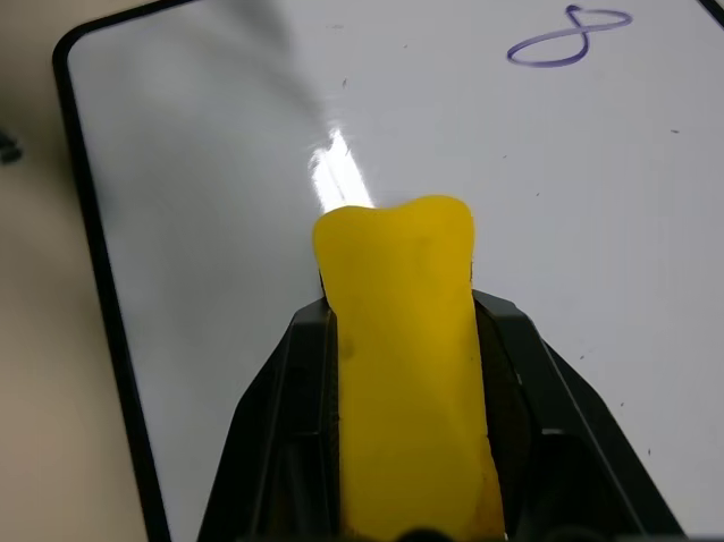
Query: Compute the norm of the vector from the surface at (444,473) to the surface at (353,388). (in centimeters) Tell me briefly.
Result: 2.1 centimeters or so.
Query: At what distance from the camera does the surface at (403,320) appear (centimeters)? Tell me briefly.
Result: Approximately 8.5 centimeters.
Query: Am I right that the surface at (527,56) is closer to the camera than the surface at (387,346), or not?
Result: No.
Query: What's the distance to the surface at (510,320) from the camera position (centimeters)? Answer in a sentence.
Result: It's 8.1 centimeters away.
